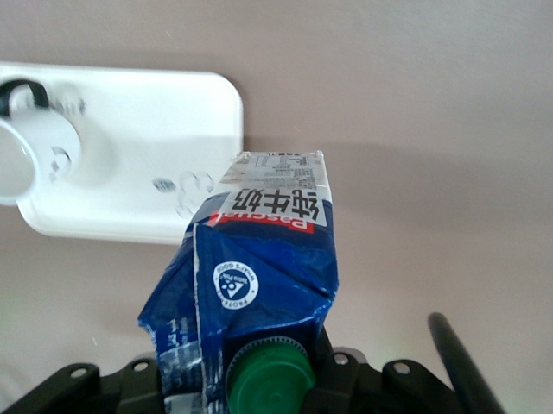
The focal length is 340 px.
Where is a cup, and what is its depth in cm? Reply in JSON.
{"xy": [39, 140], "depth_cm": 34.5}
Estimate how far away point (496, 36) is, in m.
0.342
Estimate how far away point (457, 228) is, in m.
0.440
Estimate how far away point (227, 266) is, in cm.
10.4
